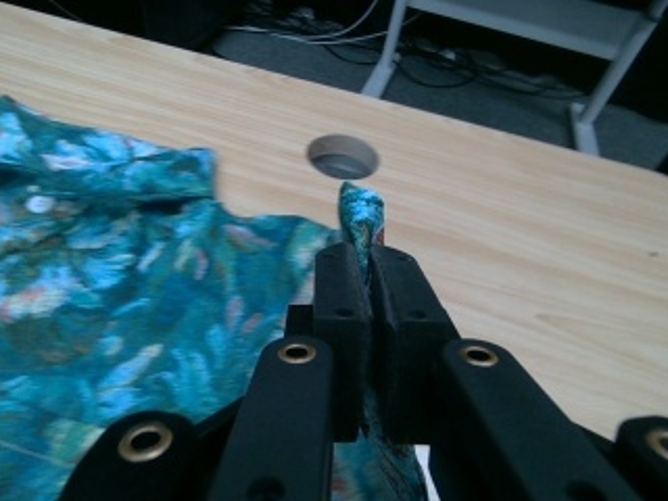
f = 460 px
The range from the camera to pixel (x=24, y=349) is 18.6 centimetres.
The range from the camera to pixel (x=142, y=270) is 22.2 centimetres.
The range from the camera to pixel (x=600, y=403) is 21.2 centimetres.
The range from the camera to pixel (x=291, y=30) is 182.2 centimetres.
The range from the camera to pixel (x=261, y=266) is 22.8 centimetres.
